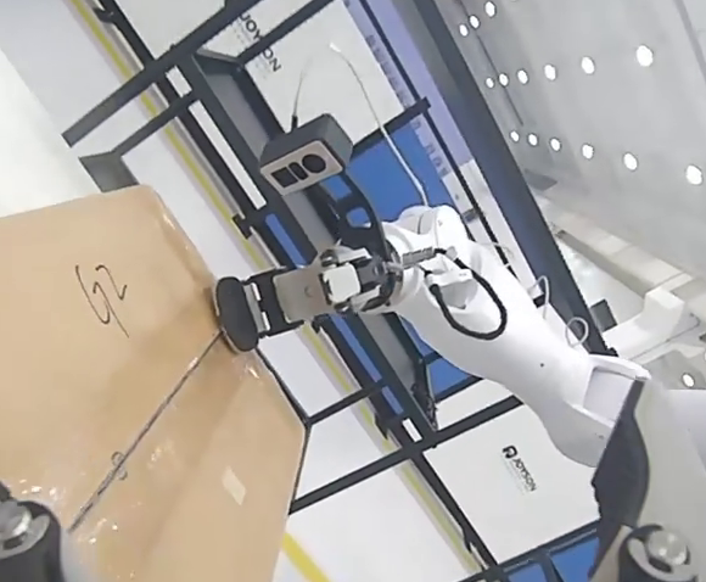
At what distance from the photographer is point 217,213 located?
309.3 cm

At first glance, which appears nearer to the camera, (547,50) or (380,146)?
(380,146)

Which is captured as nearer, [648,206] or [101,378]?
[101,378]

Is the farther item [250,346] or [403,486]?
[403,486]

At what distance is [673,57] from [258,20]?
4.445 metres

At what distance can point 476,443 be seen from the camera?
3.211 meters

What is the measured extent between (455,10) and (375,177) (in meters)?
3.503

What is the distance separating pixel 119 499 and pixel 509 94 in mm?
6388

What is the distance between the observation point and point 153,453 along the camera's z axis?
0.276m

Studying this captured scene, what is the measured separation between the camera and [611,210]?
6.334 m

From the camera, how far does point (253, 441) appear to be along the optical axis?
0.394m

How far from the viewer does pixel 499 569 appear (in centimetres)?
169.2

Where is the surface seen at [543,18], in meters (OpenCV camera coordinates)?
(1.768, -2.517, 5.662)

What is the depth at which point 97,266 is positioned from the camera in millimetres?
317

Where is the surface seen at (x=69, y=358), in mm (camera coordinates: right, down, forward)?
(-127, 30, 256)

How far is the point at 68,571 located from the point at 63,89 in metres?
2.581

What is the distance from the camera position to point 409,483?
320.8 centimetres

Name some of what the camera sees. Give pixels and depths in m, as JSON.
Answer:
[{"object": "box", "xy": [4, 342], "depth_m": 0.226}]
